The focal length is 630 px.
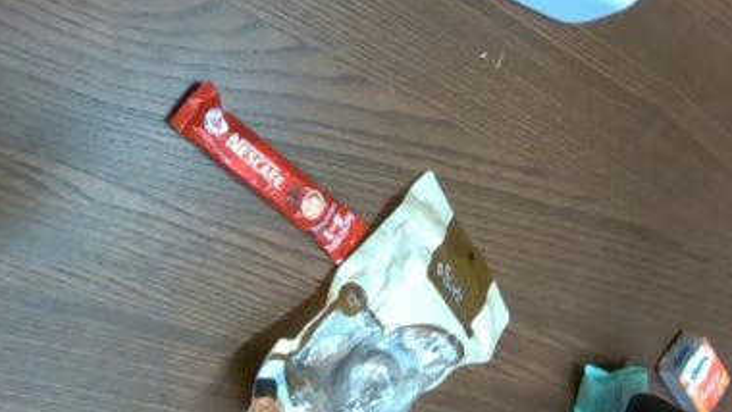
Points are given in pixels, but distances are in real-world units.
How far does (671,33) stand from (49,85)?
53.0 centimetres

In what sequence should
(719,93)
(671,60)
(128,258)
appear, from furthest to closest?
(719,93)
(671,60)
(128,258)

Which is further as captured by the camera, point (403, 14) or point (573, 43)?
point (573, 43)

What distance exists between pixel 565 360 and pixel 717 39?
337 mm

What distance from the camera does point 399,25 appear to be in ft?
1.426

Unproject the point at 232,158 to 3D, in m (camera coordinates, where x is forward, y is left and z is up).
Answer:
(0.364, 0.080, 0.028)

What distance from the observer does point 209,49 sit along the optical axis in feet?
1.181

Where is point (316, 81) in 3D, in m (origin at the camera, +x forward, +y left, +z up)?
(0.404, 0.033, 0.080)

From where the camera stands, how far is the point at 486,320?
0.500m

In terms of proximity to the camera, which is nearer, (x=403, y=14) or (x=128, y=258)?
(x=128, y=258)

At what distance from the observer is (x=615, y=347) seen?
616 millimetres

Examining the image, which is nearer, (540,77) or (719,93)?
(540,77)

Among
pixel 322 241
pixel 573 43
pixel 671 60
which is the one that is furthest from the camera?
pixel 671 60

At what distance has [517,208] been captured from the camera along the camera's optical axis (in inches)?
20.51

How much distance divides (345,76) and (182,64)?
0.112 metres

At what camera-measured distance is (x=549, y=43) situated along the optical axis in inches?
20.37

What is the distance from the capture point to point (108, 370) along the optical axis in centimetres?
35.0

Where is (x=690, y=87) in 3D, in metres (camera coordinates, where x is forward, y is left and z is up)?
(0.627, -0.297, 0.110)

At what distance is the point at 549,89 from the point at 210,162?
291 mm

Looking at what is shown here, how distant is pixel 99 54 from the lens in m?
0.325

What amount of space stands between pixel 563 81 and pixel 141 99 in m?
0.344

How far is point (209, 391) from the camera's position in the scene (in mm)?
389

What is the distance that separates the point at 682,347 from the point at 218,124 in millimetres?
524
